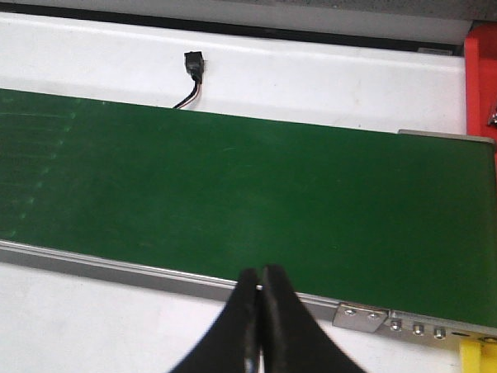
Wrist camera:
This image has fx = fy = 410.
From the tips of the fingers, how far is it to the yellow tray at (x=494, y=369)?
28.8 cm
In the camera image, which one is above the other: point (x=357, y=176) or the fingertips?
point (x=357, y=176)
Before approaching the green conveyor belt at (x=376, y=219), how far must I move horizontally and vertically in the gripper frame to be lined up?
right: 8.4 cm, down: 5.9 cm
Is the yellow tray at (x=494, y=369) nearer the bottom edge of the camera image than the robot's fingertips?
yes
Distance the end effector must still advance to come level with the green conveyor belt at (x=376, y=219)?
18.4 cm
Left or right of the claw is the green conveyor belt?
right
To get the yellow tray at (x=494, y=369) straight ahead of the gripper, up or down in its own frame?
down
